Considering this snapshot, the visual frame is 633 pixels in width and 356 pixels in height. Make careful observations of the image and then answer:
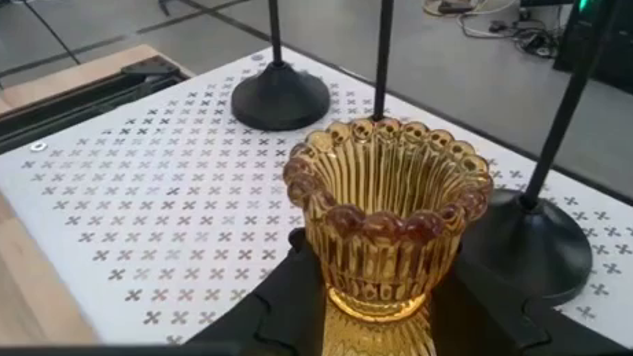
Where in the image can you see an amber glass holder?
(386, 213)

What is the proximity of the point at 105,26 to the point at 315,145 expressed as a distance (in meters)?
3.103

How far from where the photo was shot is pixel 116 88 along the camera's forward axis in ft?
2.012

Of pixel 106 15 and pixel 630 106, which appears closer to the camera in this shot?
pixel 630 106

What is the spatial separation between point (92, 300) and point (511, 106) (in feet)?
6.817

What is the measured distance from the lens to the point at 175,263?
207 mm

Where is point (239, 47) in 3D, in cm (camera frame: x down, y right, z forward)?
(-72.5, -42.4, 251.1)

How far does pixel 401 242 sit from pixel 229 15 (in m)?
3.029

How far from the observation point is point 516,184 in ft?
0.787

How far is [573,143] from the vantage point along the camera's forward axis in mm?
1766

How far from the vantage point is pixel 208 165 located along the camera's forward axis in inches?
10.24

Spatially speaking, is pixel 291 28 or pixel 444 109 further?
pixel 291 28

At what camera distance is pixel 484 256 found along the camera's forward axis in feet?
0.615

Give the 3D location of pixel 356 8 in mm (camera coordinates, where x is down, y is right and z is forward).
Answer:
(-1093, 261, 2893)

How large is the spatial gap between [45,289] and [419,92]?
191.6 centimetres

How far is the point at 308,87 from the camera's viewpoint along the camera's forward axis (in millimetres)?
299

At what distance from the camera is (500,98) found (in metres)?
2.039

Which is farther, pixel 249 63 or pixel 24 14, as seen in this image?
pixel 24 14
